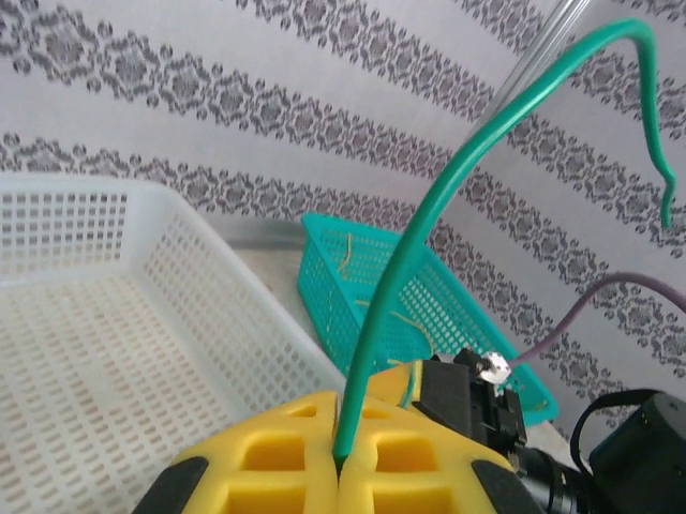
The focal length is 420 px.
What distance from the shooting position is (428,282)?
0.698 m

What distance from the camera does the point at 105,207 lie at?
434 mm

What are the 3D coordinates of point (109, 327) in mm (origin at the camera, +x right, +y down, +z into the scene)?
(-222, 65, 411)

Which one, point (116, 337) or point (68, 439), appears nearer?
point (68, 439)

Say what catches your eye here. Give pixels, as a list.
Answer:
- green cable (440, 182)

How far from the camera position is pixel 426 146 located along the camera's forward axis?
0.792m

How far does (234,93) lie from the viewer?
1.695 ft

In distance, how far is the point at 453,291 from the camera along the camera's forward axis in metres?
0.658

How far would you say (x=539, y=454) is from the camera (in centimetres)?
25.8

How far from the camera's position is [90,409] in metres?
0.342

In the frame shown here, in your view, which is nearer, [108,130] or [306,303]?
[108,130]

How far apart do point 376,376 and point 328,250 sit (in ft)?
1.273

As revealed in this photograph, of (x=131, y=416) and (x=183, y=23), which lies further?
(x=183, y=23)

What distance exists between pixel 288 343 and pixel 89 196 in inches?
9.74

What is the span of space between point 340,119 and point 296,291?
0.268 meters

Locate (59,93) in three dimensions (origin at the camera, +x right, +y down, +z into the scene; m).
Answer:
(-0.275, -0.166, 0.415)

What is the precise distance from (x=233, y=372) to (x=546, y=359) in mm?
595

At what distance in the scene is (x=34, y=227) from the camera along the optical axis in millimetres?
391
